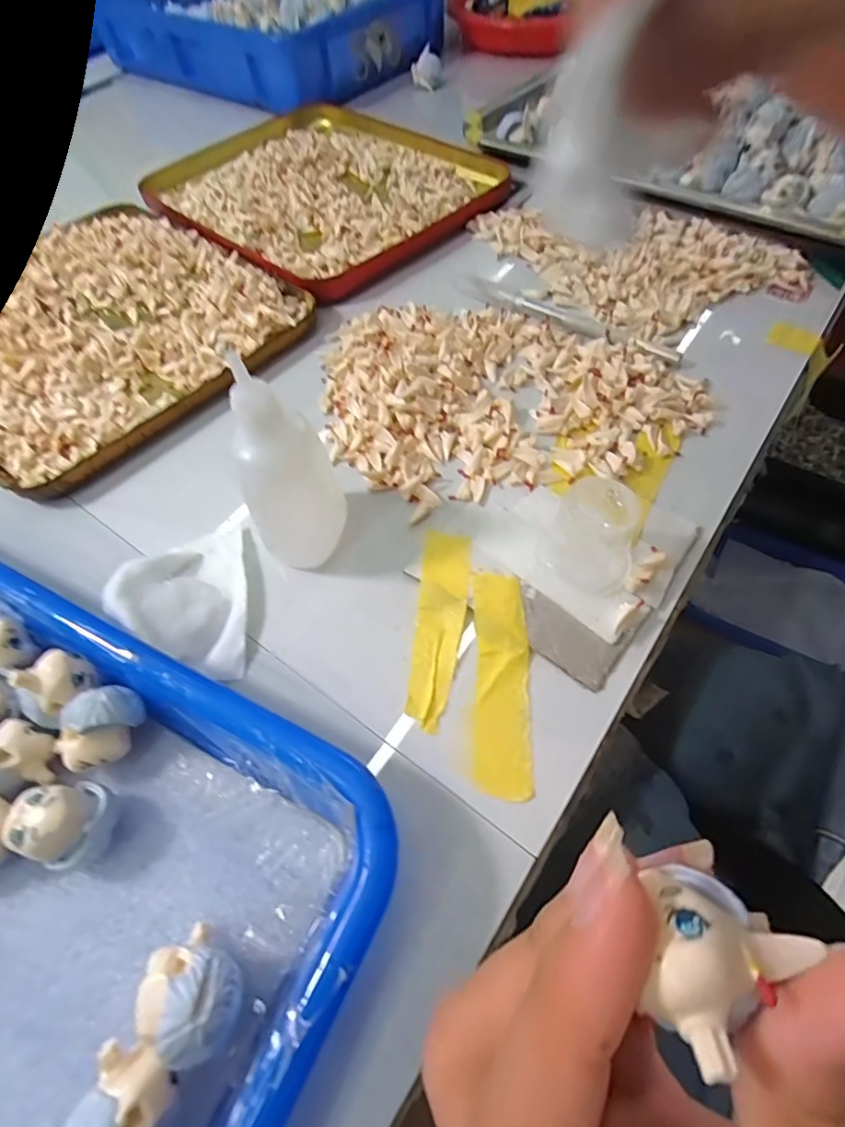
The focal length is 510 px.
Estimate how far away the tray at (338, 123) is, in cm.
40.9
